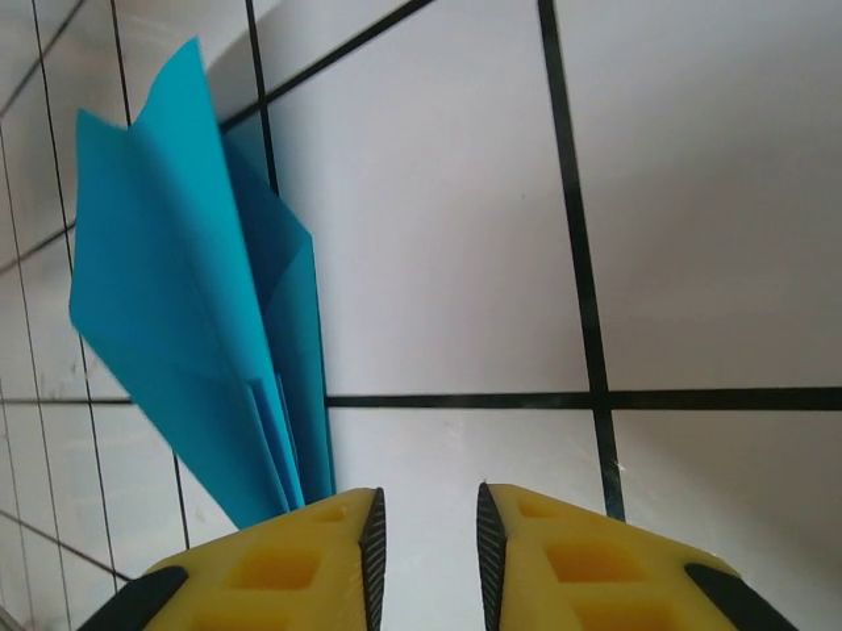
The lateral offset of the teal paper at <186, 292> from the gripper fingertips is 7.6 centimetres left.
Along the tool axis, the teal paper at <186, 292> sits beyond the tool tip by 8.2 centimetres.
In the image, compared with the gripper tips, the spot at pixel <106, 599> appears lower.
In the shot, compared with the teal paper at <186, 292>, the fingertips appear lower.
